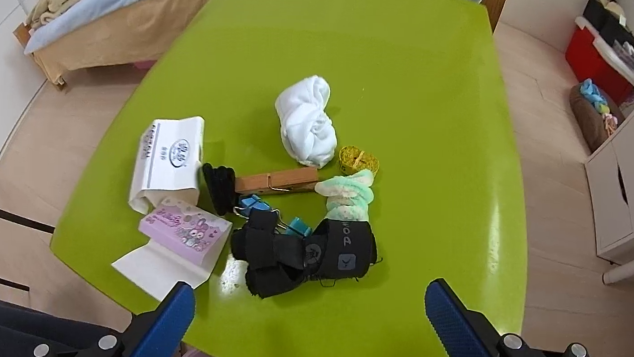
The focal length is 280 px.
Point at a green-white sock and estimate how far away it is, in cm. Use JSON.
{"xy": [349, 192], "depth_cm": 16.9}
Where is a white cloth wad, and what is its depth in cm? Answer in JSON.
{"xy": [308, 122], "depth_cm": 18.2}
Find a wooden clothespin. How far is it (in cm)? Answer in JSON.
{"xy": [277, 183], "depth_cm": 19.2}
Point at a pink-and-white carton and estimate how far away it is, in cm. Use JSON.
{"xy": [183, 237], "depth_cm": 17.6}
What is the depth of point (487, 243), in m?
0.18
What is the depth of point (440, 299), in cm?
9.4
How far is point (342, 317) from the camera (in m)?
0.17
